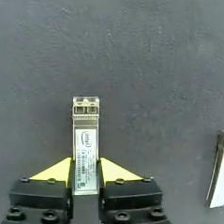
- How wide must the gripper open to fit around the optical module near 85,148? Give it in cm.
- approx. 1.4 cm
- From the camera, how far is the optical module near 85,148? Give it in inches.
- approx. 4.3 in
